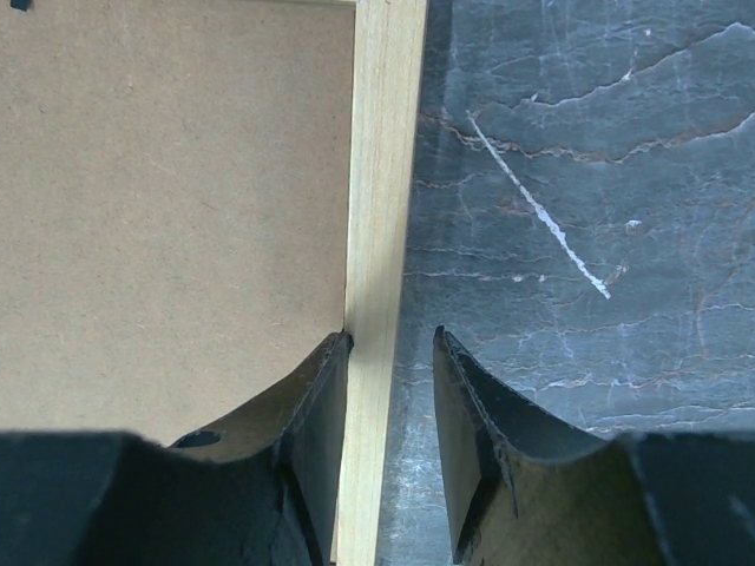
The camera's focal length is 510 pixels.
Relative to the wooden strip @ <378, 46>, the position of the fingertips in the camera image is lower.
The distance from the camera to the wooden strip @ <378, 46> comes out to 11.8 centimetres.
